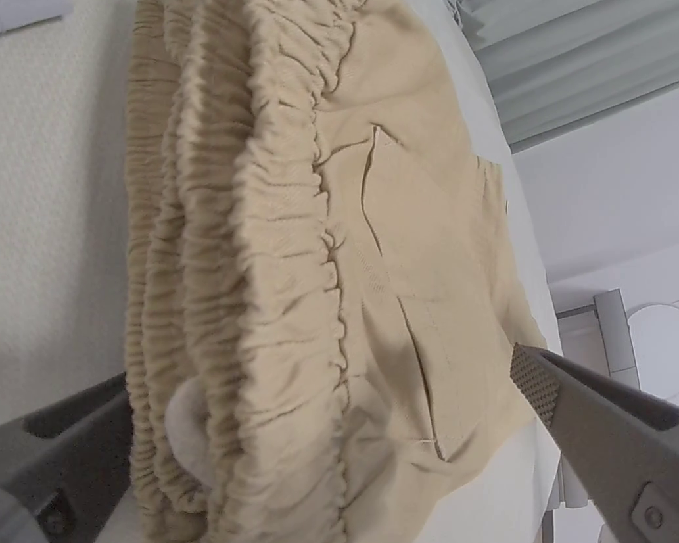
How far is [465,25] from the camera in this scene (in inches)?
43.54

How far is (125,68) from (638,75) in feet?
7.400

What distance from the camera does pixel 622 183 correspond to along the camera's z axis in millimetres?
1642

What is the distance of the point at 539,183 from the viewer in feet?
6.289

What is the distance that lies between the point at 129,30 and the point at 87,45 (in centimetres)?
1.7

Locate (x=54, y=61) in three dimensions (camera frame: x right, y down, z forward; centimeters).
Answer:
(-7.3, -4.8, 5.9)

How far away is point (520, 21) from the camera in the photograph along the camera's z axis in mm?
1061

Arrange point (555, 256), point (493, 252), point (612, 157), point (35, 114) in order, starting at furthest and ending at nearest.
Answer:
point (555, 256) → point (612, 157) → point (493, 252) → point (35, 114)

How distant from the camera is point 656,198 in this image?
1.560 metres

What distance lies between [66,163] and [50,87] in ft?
0.067

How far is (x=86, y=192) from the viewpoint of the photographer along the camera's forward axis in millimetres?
68

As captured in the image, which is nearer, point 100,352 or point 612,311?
point 100,352

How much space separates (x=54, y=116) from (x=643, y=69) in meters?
2.259

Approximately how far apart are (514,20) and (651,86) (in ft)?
3.588

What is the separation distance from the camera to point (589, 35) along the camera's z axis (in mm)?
1082

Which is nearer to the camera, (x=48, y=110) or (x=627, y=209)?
(x=48, y=110)

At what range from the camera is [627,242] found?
1.738m

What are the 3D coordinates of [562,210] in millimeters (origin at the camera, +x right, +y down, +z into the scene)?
(1403, -321, 1884)

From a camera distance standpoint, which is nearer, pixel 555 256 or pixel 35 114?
pixel 35 114

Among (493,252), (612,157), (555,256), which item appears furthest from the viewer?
(555,256)

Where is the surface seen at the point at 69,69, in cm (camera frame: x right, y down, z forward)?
(-7.1, -4.7, 6.3)

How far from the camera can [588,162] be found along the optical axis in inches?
67.60
